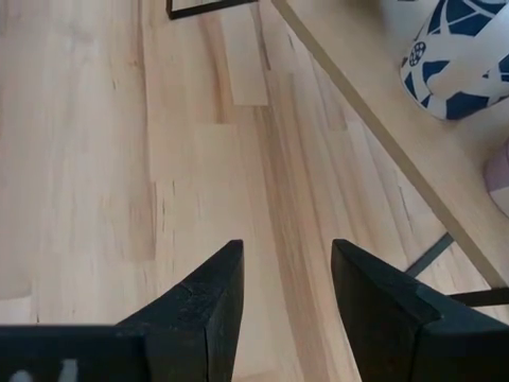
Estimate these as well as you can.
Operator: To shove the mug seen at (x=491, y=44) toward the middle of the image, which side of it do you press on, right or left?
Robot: right
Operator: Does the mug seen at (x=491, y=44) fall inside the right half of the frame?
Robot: yes
